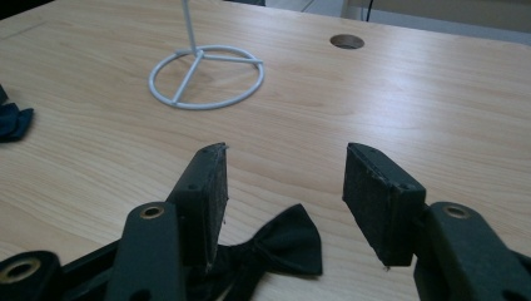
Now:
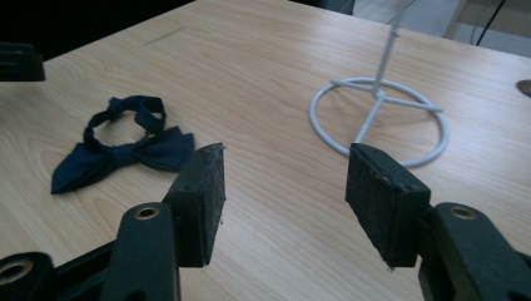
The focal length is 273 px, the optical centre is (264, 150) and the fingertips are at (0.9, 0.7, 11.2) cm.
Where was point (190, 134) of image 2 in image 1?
[30, 110]
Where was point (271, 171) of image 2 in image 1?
[103, 127]
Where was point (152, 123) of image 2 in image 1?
out of view
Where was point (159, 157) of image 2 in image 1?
out of view
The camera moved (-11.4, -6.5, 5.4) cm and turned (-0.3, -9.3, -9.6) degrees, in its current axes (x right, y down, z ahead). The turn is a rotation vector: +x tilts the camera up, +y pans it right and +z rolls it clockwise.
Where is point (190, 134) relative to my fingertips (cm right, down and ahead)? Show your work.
In image 1: (30, 110)
Lens distortion: small
With the camera's turn undone = (30, 110) rotated by (0.3, 9.3, 9.6) degrees = (106, 82)
Disparity in x = 106 − 190 = -84 px
Pixels from centre = 106 − 264 = -158 px
Depth = (focal length × move right − pixels from centre × move ahead) ÷ disparity = (273 × (-11.4) − (-158) × 5.4) ÷ (-84) = (-3112.2 − (-853.2)) ÷ (-84) = -2259 ÷ (-84) = 26.9 cm
Right of the camera = (x − centre x) × depth ÷ focal length = (190 − 264) × 26.9 ÷ 273 = -7.3 cm
Down from the camera = (y − centre y) × depth ÷ focal length = (134 − 150) × 26.9 ÷ 273 = -1.6 cm
Offset = (right, down, depth) − fingertips = (-7.3, -1.6, 26.9) − (0.9, 0.7, 11.2) = (-8.2, -2.3, 15.7) cm
Between the fingers? no
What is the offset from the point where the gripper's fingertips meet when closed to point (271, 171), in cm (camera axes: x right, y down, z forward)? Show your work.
In image 1: (103, 127)
Lens distortion: small
With the camera's turn undone = (103, 127) rotated by (0.3, 9.3, 9.6) degrees = (163, 106)
Disparity in x = 163 − 271 = -108 px
Pixels from centre = 163 − 264 = -101 px
Depth = (focal length × move right − pixels from centre × move ahead) ÷ disparity = (273 × (-11.4) − (-101) × 5.4) ÷ (-108) = (-3112.2 − (-545.4)) ÷ (-108) = -2566.8 ÷ (-108) = 23.8 cm
Right of the camera = (x − centre x) × depth ÷ focal length = (271 − 264) × 23.8 ÷ 273 = 0.6 cm
Down from the camera = (y − centre y) × depth ÷ focal length = (171 − 150) × 23.8 ÷ 273 = 1.8 cm
Offset = (right, down, depth) − fingertips = (0.6, 1.8, 23.8) − (0.9, 0.7, 11.2) = (-0.3, 1.1, 12.6) cm
Between the fingers? no
